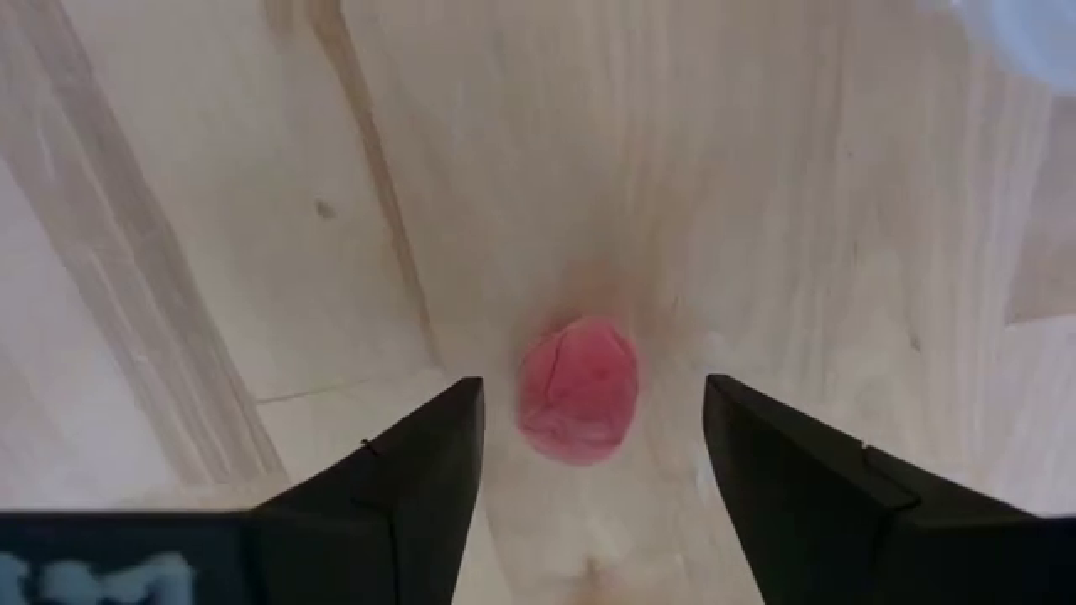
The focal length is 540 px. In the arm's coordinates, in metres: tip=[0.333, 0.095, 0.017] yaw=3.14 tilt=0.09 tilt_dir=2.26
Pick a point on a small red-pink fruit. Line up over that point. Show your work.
Small red-pink fruit: at (579, 378)
Going straight down, the gripper lands at: (592, 397)
Error right in the picture ≈ -0.003 m
Error up in the picture ≈ 0.004 m
Picture right, in the arm's axes = (cos(yaw), sin(yaw)) = (cos(3.14), sin(3.14)) = (-1.000, 0.002)
Picture up, in the arm's axes = (-sin(yaw), cos(yaw)) = (-0.002, -1.000)
Move = error right × picture right + error up × picture up = -0.003 × (-1.000, 0.002) + 0.004 × (-0.002, -1.000) = (0.003, -0.004) m
New position = tip + move = (0.333, 0.095) + (0.003, -0.004) = (0.336, 0.091) m
Distance to move = √(0.003² + (-0.004)²) = 0.005 m
Lined up before the move (within 0.02 m)? 0.005 < 0.02, so yes
